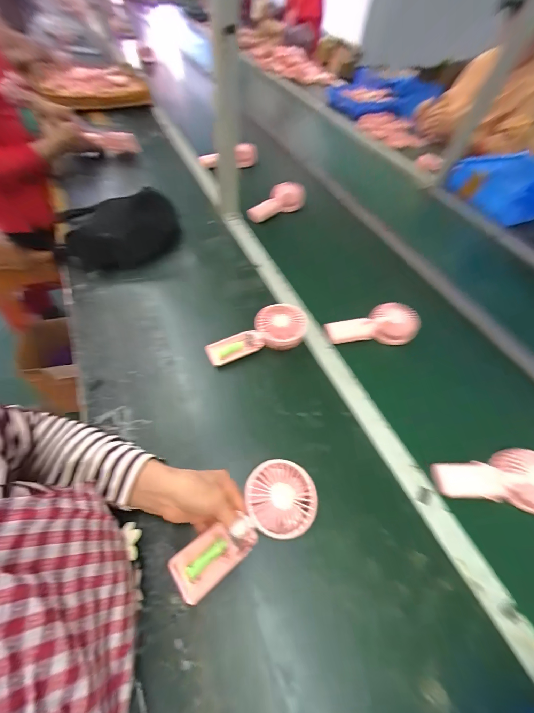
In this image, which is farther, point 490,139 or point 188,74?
point 188,74

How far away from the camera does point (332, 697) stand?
284 millimetres

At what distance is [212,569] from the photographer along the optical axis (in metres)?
0.300

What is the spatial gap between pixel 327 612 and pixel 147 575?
0.216 meters

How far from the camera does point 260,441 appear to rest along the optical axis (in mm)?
434

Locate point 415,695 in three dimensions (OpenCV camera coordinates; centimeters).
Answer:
(15.8, 35.9, 29.1)

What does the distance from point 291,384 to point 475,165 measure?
41.11 inches

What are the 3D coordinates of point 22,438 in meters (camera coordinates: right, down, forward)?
(-0.267, 0.090, 0.299)

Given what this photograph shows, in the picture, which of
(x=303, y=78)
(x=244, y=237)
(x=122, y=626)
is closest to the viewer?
(x=122, y=626)

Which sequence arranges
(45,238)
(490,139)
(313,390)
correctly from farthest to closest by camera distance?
1. (490,139)
2. (45,238)
3. (313,390)

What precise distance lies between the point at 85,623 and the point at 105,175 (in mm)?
1040

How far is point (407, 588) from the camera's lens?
346 millimetres

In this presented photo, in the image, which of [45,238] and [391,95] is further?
[391,95]

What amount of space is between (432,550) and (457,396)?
0.303m

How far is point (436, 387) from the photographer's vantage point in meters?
0.564

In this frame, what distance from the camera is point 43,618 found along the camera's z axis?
0.617 ft

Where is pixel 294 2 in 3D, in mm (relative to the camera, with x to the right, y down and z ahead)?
(155, -2002, 1550)

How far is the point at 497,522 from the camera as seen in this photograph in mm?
467

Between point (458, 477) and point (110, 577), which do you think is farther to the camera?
point (458, 477)

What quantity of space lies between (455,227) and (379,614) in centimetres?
105.6

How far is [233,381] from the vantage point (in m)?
0.481

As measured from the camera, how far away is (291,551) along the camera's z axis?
355mm

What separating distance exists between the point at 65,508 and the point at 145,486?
8.6cm
